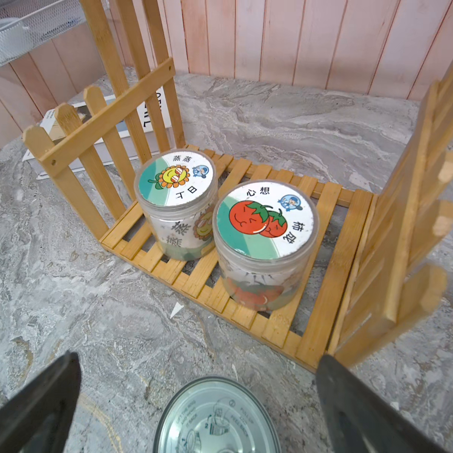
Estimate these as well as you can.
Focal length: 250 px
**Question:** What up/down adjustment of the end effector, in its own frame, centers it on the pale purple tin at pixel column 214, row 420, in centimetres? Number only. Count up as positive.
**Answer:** -8.4

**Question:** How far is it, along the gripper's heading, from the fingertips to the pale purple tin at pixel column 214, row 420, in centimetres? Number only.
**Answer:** 2.7

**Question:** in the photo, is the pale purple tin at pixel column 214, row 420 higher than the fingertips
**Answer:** no

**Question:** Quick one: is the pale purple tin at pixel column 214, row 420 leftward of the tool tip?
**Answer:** no

